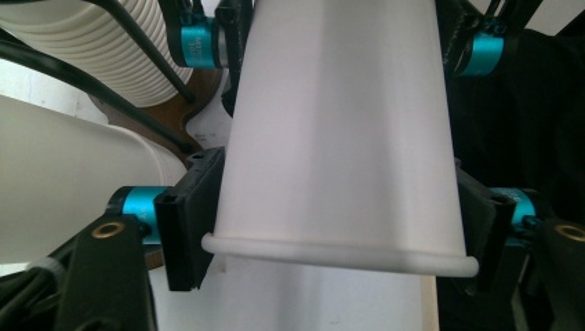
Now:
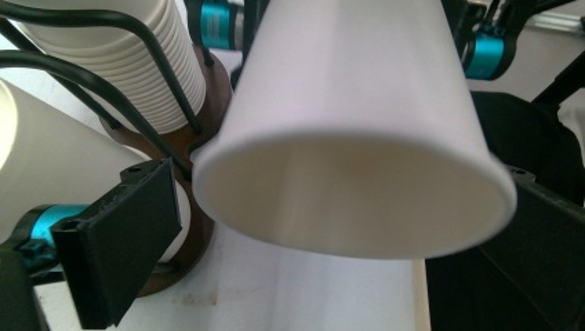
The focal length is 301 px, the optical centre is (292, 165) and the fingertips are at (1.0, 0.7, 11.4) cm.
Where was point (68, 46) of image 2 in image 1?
[29, 23]
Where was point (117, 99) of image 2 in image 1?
[89, 86]
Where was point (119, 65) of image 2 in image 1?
[89, 40]
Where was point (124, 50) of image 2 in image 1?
[90, 23]
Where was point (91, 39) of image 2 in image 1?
[54, 13]
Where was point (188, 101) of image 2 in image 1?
[174, 71]
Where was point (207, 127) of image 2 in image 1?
[200, 94]
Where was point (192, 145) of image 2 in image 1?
[187, 115]
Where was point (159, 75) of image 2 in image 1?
[135, 47]
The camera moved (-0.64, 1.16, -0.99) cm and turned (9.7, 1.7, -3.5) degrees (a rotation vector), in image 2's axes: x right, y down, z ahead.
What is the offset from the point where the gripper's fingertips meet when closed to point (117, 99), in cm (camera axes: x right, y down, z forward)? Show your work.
Match in image 1: (89, 86)
Lens distortion: small
Corrected for the turn = (89, 86) rotated by (-9.7, -1.7, 3.5) degrees = (86, 125)
Parallax in x = 86 - 117 = -31 px
Pixels from centre = 86 - 292 = -206 px
Depth = (focal length * move right - pixels from centre * move ahead) / parallax = (301 * (-0.64) - (-206) * (-0.99)) / (-31) = (-192.64 - 203.94) / (-31) = -396.58 / (-31) = 12.8 cm
Right of the camera = (x - centre x) * depth / focal length = (117 - 292) * 12.8 / 301 = -7.4 cm
Down from the camera = (y - centre y) * depth / focal length = (99 - 165) * 12.8 / 301 = -2.8 cm
From the fingertips = (right, down, depth) - fingertips = (-7.4, -2.8, 12.8) - (1.0, 0.7, 11.4) = (-8.4, -3.5, 1.4) cm
Is that point where the fingertips would close? no
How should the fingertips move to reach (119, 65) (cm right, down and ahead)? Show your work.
Match in image 1: (89, 40)
Lens distortion: small
Corrected for the turn = (89, 40) rotated by (-9.7, -1.7, 3.5) degrees = (94, 83)
Parallax in x = 94 - 119 = -25 px
Pixels from centre = 94 - 292 = -198 px
Depth = (focal length * move right - pixels from centre * move ahead) / parallax = (301 * (-0.64) - (-198) * (-0.99)) / (-25) = (-192.64 - 196.02) / (-25) = -388.66 / (-25) = 15.5 cm
Right of the camera ≈ -9.0 cm
Down from the camera ≈ -5.3 cm
From the fingertips = (right, down, depth) - fingertips = (-9.0, -5.3, 15.5) - (1.0, 0.7, 11.4) = (-10.0, -6.0, 4.1) cm
Is that point where the fingertips would close? no
